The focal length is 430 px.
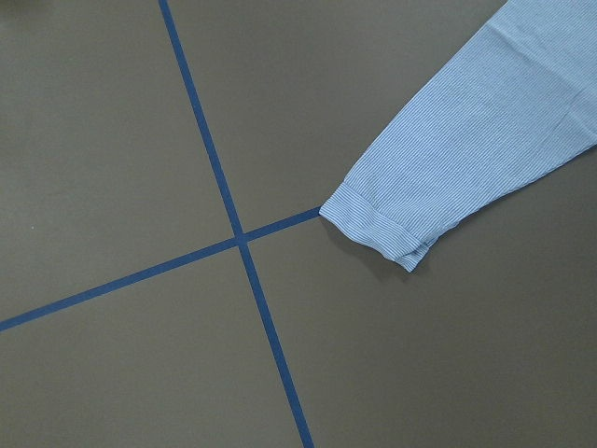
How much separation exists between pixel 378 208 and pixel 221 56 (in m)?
0.25

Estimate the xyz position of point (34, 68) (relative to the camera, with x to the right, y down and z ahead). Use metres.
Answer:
(-0.314, -0.188, 0.514)

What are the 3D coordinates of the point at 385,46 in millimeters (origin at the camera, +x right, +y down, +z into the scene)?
(98, -204, 489)

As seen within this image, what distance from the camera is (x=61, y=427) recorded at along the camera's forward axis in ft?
1.46

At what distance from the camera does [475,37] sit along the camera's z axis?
1.587 feet

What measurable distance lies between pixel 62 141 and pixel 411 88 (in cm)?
40.0

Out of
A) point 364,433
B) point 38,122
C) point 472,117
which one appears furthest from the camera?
point 38,122

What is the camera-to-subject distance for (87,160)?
490 millimetres

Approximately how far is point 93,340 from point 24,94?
0.30m

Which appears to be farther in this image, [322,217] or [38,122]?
[38,122]

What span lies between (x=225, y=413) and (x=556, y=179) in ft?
1.37

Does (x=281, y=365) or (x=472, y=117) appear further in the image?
(x=472, y=117)

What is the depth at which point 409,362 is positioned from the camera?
0.43 m

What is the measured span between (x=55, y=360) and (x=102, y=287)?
8.9 cm

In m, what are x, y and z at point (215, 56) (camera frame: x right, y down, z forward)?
(-0.096, -0.196, 0.501)

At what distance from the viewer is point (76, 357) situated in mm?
455

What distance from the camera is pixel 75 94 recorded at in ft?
1.66

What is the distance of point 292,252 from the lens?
1.505 feet

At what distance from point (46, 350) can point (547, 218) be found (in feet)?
1.78

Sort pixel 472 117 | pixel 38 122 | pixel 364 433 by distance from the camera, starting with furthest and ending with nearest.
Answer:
pixel 38 122 → pixel 472 117 → pixel 364 433

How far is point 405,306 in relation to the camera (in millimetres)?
443

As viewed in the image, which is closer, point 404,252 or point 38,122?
point 404,252

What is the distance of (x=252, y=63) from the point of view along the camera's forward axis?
496 mm
